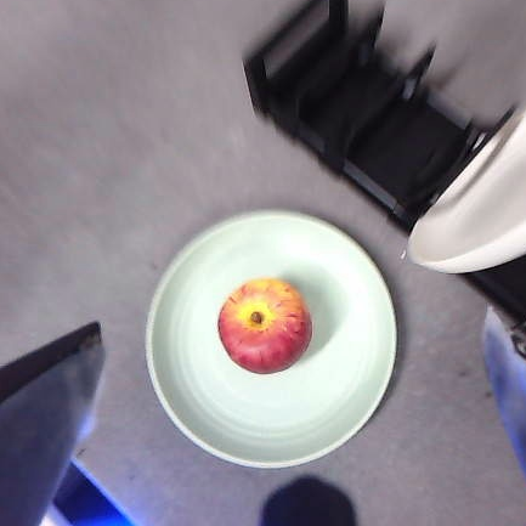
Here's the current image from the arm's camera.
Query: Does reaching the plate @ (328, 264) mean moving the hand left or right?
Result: right
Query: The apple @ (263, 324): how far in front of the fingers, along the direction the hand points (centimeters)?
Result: 22.7 centimeters
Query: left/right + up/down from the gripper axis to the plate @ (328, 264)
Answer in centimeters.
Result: right: 2.5 centimeters, down: 12.0 centimeters
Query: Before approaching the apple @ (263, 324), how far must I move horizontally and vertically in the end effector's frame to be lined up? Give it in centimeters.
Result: left: 2.6 centimeters, down: 13.1 centimeters
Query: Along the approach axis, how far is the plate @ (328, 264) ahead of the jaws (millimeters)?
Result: 307 millimeters
